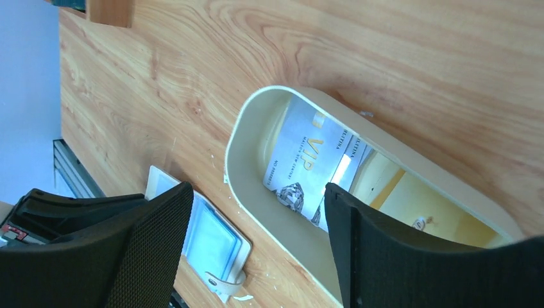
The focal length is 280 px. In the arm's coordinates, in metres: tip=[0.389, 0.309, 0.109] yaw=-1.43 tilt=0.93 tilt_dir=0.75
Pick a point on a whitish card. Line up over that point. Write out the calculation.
Whitish card: at (308, 159)
Spot straight below the gripper: (319, 168)
Gap right in the image ≈ -0.008 m
Gap up in the image ≈ 0.005 m
Image right, in the arm's axes = (cos(yaw), sin(yaw)) = (cos(-1.43), sin(-1.43)) = (0.140, -0.990)
Image up, in the arm's axes = (-sin(yaw), cos(yaw)) = (0.990, 0.140)
Move = gap right × image right + gap up × image up = -0.008 × (0.140, -0.990) + 0.005 × (0.990, 0.140) = (0.004, 0.009) m
New position = tip + move = (0.389, 0.309) + (0.004, 0.009) = (0.393, 0.318) m
Distance to move = √(0.004² + 0.009²) = 0.010 m
Already lined up (within 0.02 m)? 0.010 < 0.02, so yes
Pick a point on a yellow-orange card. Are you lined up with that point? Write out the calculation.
Yellow-orange card: at (443, 215)
Spot straight below the gripper: (319, 168)
Gap right in the image ≈ 0.080 m
Gap up in the image ≈ -0.017 m
Image right, in the arm's axes = (cos(yaw), sin(yaw)) = (cos(-1.43), sin(-1.43)) = (0.140, -0.990)
Image up, in the arm's axes = (-sin(yaw), cos(yaw)) = (0.990, 0.140)
Move = gap right × image right + gap up × image up = 0.080 × (0.140, -0.990) + (-0.017) × (0.990, 0.140) = (-0.006, -0.082) m
New position = tip + move = (0.389, 0.309) + (-0.006, -0.082) = (0.383, 0.227) m
Distance to move = √((-0.006)² + (-0.082)²) = 0.082 m
Lined up (within 0.02 m)? 0.082 ≥ 0.02, so no
